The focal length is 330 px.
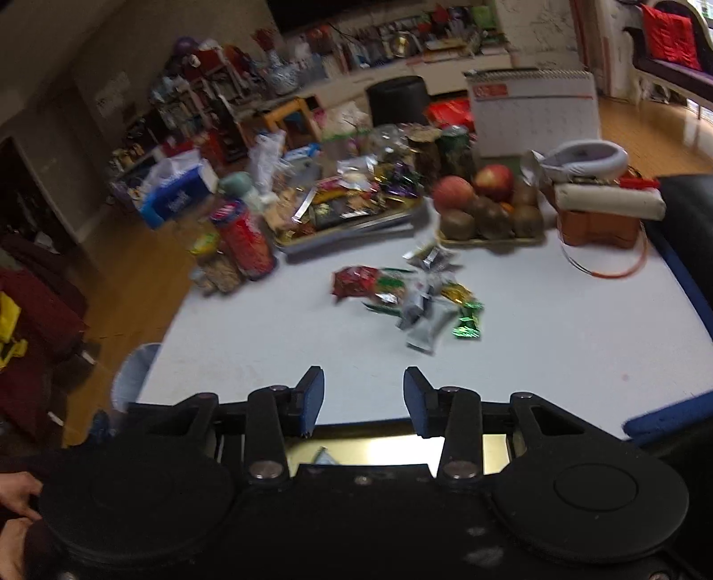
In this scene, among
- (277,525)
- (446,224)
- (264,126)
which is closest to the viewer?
(277,525)

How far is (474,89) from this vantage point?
50.9 centimetres

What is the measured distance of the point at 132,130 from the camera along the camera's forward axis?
265.7 cm

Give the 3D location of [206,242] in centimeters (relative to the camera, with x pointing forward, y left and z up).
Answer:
(59.6, 31.4, 10.0)

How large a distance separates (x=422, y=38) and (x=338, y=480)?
2.88 meters

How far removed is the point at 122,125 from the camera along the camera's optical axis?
2687 millimetres

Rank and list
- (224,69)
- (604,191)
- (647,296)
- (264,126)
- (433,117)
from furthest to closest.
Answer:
(224,69)
(264,126)
(433,117)
(604,191)
(647,296)

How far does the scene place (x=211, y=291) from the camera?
0.69 meters

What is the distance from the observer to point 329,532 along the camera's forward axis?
4.2 centimetres

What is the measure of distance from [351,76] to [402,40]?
51.6 centimetres

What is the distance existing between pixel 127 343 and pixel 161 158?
92.33 inches

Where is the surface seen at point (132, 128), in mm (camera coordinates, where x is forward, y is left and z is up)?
(2657, 2567, 1809)

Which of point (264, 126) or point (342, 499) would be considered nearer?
point (342, 499)

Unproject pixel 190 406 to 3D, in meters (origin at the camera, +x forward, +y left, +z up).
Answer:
(0.077, 0.048, -0.031)

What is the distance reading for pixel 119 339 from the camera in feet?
4.18

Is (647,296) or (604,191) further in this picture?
(604,191)

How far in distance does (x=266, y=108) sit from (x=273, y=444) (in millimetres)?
2296

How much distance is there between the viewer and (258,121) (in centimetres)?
174.5

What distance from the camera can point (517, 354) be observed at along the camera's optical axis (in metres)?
0.38

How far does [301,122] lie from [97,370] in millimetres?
1811

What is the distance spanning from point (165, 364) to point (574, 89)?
0.94 meters

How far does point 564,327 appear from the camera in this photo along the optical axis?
0.37 meters

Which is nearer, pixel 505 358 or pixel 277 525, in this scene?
pixel 277 525
